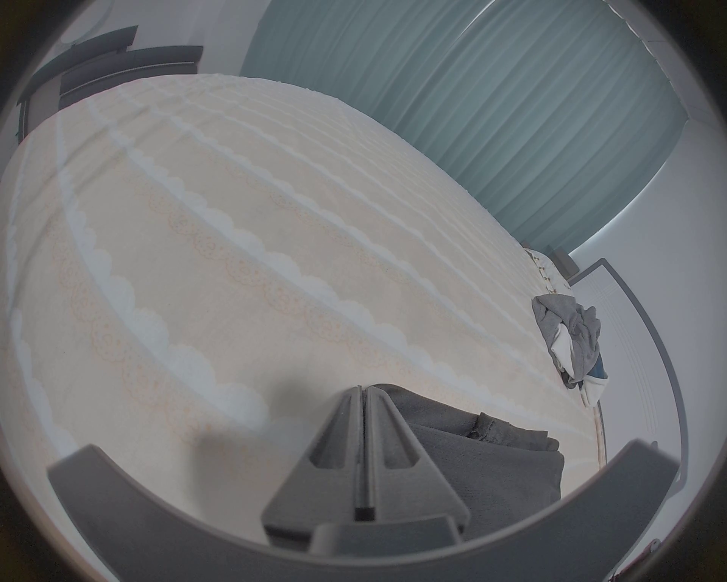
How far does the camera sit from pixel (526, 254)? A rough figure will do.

97 centimeters from the camera.

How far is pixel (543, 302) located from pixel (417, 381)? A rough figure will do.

Close to 49 centimeters.

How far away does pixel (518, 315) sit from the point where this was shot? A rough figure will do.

The depth is 30 centimeters.

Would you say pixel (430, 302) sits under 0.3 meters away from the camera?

Yes.

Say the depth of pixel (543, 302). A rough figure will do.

38 centimeters from the camera.

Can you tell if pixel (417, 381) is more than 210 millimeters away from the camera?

No.

